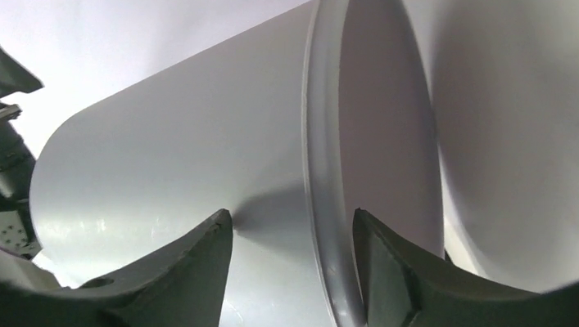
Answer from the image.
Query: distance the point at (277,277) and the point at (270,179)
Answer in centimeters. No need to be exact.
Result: around 4 cm
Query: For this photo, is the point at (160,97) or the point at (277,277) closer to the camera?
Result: the point at (277,277)
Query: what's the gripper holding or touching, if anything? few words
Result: smooth grey object with a raised rim
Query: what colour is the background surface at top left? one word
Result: White
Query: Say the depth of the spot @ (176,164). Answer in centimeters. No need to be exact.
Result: around 16 cm
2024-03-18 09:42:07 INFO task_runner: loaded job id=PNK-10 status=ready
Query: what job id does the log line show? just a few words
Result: PNK-10
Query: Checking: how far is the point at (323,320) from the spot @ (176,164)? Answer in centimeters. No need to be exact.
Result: around 9 cm
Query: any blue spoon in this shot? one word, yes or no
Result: No
